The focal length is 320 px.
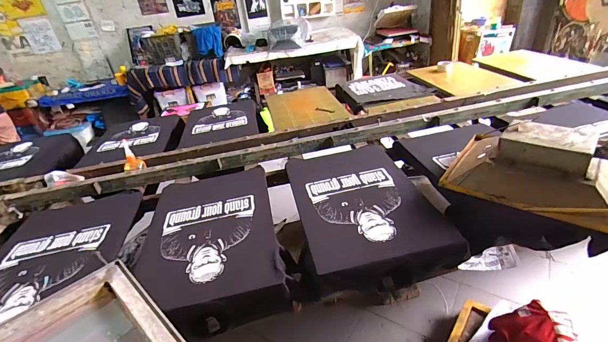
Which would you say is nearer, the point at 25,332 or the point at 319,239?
the point at 25,332

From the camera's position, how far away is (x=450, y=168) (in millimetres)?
1045

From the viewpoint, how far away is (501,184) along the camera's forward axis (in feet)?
3.011

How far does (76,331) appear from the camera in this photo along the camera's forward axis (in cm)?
52.1

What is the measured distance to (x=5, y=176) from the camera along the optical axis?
1656 millimetres

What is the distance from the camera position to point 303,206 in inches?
41.11

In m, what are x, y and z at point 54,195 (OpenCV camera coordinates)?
(-0.991, 0.098, 1.272)

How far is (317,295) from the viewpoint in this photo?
2.952 feet

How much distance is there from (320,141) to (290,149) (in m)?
0.134

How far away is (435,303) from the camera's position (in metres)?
1.697

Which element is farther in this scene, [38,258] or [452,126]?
[452,126]

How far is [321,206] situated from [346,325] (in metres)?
0.851

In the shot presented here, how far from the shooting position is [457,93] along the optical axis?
182.5 centimetres

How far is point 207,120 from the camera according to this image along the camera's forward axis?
73.48 inches

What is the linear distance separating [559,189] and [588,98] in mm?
892

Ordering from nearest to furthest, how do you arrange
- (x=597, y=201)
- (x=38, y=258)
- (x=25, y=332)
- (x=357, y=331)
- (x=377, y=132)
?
1. (x=25, y=332)
2. (x=597, y=201)
3. (x=38, y=258)
4. (x=377, y=132)
5. (x=357, y=331)

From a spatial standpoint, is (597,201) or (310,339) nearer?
(597,201)

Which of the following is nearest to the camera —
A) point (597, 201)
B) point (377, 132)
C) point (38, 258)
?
point (597, 201)

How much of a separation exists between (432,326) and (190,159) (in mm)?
1378

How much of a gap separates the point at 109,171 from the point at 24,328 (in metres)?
1.025

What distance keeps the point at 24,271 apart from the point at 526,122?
1534mm

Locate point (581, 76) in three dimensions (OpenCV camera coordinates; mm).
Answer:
(1355, -462, 1568)

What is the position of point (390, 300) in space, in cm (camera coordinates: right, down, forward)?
(46.3, 69.3, 171.5)
